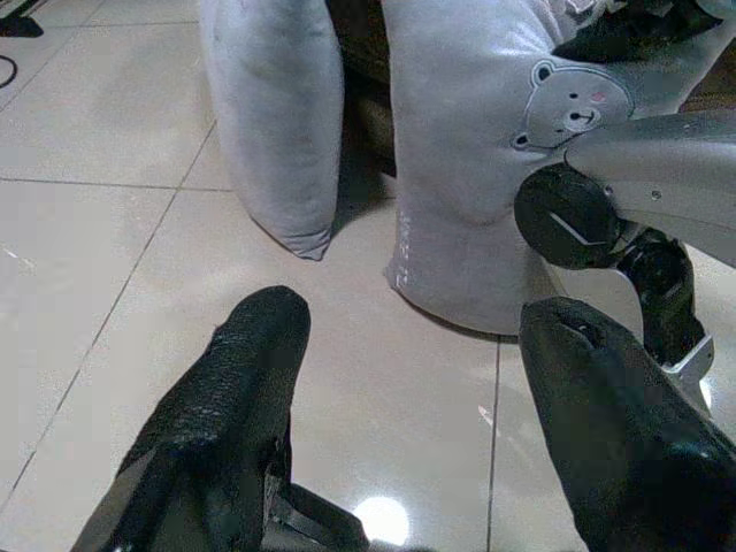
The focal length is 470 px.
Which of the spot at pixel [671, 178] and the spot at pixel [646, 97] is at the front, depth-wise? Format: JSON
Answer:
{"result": "spot at pixel [671, 178]"}
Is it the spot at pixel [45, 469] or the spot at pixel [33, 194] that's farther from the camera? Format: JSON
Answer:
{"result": "spot at pixel [33, 194]"}
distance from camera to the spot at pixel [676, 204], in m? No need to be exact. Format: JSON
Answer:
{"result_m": 0.29}
